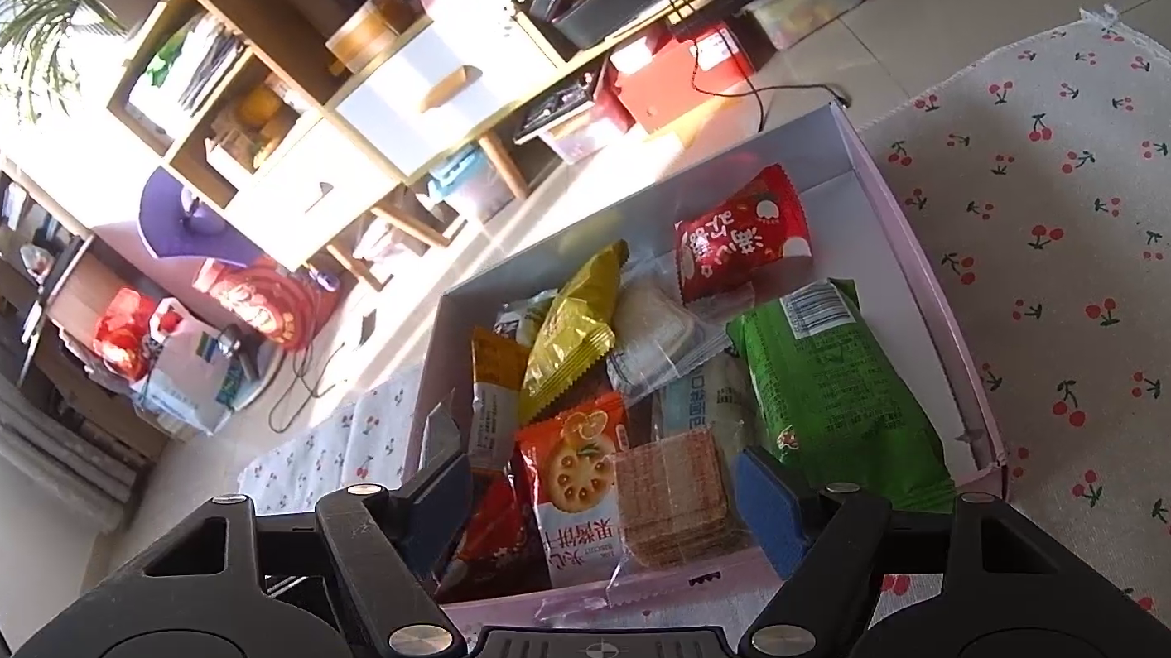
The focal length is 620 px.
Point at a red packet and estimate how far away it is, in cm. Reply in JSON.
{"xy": [738, 233], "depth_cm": 27.5}
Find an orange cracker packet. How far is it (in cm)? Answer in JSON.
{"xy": [582, 486], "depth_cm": 22.2}
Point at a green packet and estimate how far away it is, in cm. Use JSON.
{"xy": [834, 385], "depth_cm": 17.3}
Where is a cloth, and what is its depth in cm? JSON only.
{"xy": [1115, 236], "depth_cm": 18.6}
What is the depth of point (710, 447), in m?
0.189
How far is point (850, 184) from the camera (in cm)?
29.0
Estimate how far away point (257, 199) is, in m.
1.113
